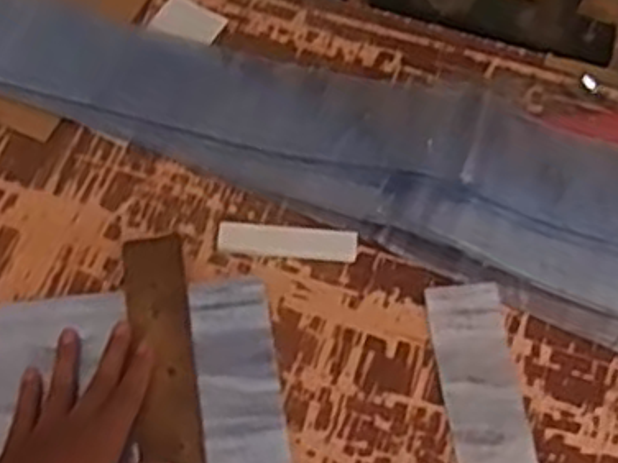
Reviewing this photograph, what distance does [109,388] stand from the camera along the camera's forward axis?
697 millimetres

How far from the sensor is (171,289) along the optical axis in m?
0.762

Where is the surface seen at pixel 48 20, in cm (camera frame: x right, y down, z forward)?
(-24.5, -19.8, 91.5)

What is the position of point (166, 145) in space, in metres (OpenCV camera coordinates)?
(-0.124, -0.075, 0.844)

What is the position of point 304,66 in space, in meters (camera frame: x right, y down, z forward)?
(-0.004, -0.154, 0.907)

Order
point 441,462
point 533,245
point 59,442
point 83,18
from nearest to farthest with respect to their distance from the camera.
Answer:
point 59,442 < point 441,462 < point 533,245 < point 83,18

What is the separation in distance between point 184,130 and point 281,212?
0.116m

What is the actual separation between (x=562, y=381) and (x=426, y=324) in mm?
116

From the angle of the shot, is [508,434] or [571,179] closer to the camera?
[508,434]

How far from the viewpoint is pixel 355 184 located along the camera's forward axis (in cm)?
82.2

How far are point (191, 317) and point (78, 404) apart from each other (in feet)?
0.376

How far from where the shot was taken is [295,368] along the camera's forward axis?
0.746 m

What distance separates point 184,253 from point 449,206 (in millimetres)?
224

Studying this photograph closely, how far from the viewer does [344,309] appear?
780 millimetres

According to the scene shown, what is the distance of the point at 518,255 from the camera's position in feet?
2.633

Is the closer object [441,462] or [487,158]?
[441,462]

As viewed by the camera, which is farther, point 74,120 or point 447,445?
point 74,120

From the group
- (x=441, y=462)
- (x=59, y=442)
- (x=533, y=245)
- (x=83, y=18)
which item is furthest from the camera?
(x=83, y=18)

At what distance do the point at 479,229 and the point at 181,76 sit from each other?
30.3cm

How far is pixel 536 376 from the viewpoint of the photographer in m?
0.756

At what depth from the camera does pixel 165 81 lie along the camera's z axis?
0.880 meters

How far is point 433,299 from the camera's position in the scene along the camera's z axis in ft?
2.570

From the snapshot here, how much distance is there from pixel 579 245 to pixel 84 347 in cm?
41.2
